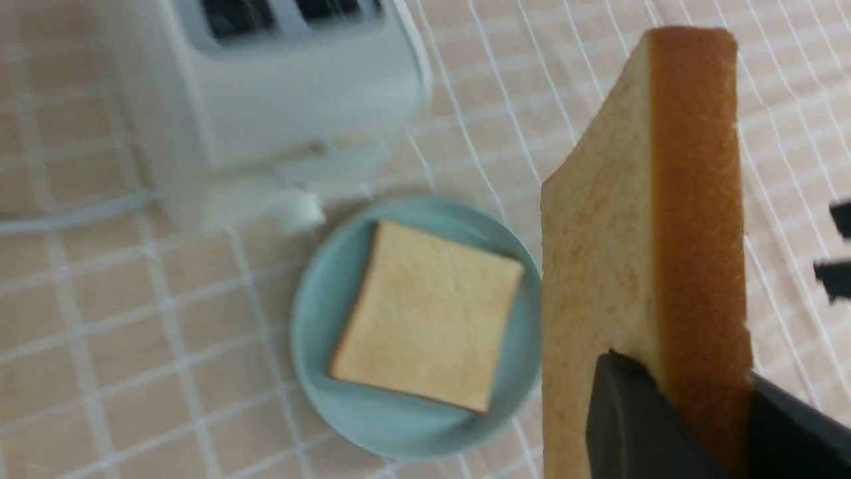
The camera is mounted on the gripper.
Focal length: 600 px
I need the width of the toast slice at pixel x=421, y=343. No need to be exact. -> It measures about 11 centimetres.
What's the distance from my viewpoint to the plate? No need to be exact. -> Depth: 40 centimetres.
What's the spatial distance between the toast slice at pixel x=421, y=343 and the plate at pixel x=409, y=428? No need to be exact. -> It comes to 6 centimetres.
